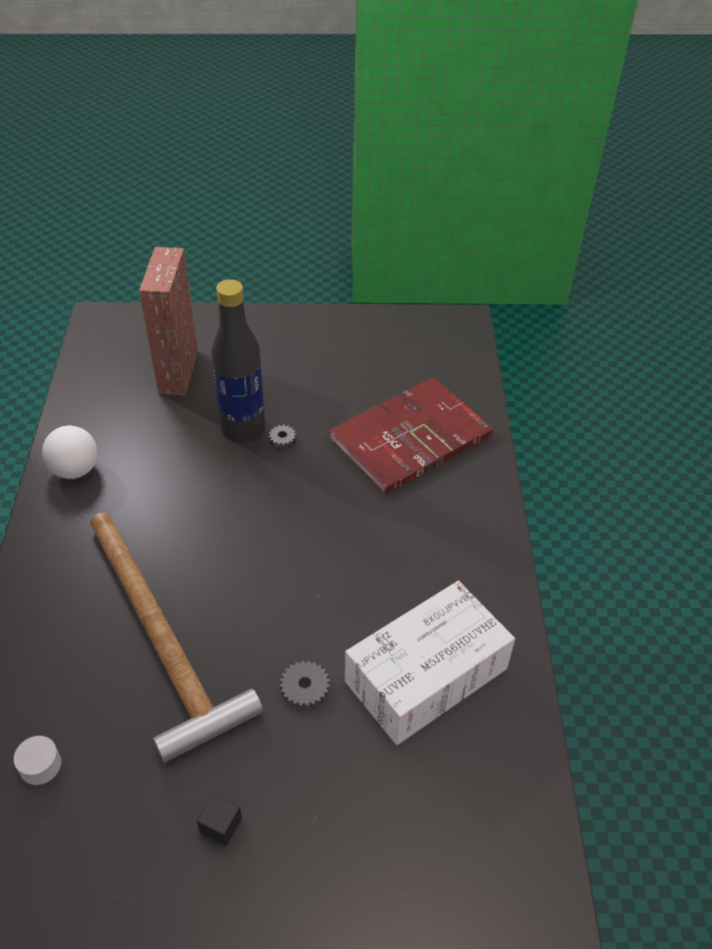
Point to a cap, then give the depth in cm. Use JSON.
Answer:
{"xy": [37, 760], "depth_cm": 91.6}

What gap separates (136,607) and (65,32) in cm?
335.9

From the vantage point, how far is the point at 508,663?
3.321 ft

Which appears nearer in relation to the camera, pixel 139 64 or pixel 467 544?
pixel 467 544

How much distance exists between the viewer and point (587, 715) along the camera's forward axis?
5.719 feet

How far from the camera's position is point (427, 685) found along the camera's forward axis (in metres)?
0.936

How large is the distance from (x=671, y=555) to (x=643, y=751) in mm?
472

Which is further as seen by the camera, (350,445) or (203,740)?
(350,445)

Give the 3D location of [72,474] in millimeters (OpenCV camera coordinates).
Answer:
(-354, 1, 1165)

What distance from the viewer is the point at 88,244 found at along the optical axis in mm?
2725

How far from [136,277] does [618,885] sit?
194.6 centimetres

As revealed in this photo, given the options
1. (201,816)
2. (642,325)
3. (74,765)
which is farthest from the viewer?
(642,325)

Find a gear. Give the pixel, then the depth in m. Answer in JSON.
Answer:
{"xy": [304, 694], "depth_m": 0.985}

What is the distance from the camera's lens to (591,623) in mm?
1881

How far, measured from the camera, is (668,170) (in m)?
3.068

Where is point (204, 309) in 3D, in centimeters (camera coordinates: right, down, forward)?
(-23.3, -25.4, 143.3)

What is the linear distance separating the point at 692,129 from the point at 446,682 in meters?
2.928

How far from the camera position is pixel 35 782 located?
920mm

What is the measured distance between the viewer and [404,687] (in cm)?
93.4
